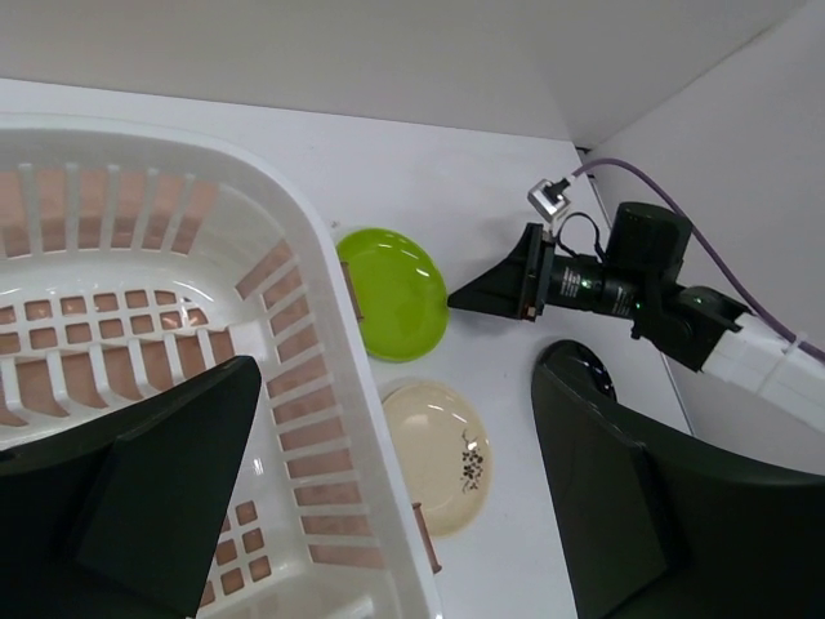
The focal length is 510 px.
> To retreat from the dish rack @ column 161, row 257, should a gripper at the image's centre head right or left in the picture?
right
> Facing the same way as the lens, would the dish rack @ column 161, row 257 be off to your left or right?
left
